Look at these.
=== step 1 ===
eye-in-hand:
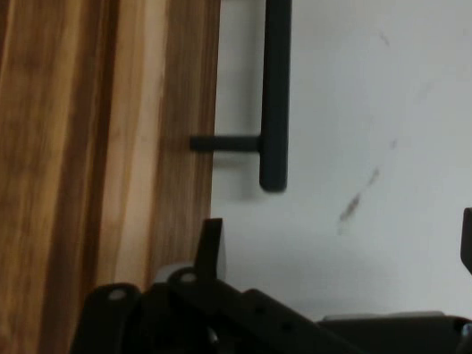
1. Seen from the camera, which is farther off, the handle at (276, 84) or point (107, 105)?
The handle at (276, 84).
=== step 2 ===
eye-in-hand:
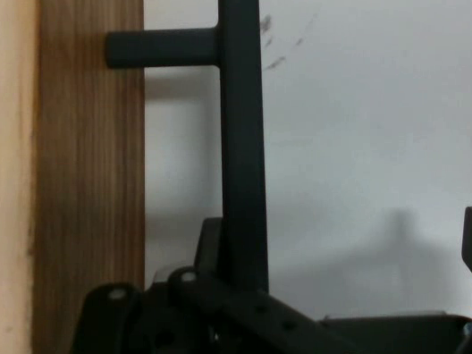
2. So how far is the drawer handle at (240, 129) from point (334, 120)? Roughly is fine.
0.08 m.
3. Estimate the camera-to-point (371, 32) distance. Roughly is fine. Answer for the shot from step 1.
0.35 m.
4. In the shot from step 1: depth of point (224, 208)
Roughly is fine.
0.35 m.
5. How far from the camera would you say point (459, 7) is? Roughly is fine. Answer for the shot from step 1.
0.34 m.
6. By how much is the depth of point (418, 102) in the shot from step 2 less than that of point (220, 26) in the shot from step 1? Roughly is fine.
0.13 m.
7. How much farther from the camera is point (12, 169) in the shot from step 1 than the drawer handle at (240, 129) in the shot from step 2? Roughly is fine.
0.05 m.
